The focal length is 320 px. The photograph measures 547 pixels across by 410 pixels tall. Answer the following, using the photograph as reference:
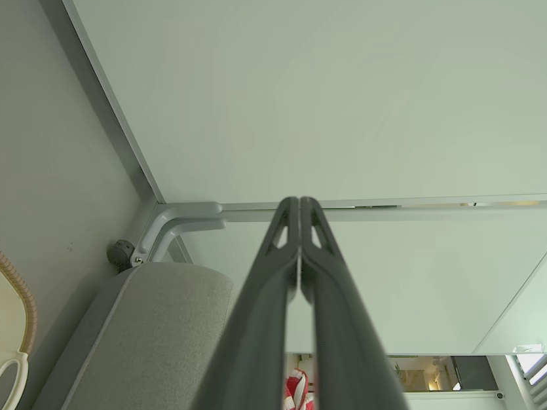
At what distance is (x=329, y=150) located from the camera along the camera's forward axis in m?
0.755

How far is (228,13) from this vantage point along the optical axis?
56.2cm

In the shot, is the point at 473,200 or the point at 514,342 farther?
the point at 514,342

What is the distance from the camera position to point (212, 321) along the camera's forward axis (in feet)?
2.057

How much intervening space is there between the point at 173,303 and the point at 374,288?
761 millimetres

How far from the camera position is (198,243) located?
1.045m

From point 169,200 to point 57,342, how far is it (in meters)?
0.415

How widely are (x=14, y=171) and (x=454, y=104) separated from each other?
0.841 metres

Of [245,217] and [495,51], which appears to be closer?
[495,51]

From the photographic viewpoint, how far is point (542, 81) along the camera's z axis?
0.584 metres

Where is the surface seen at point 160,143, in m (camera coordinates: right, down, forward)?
(-0.270, -0.149, 0.777)

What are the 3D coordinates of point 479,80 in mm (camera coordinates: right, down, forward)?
(409, -247, 599)

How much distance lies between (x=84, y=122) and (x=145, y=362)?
51.8cm

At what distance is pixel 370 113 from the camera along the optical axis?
0.678 meters

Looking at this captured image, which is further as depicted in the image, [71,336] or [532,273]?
[532,273]

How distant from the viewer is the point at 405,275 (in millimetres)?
1079

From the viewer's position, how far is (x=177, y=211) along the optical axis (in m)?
0.925
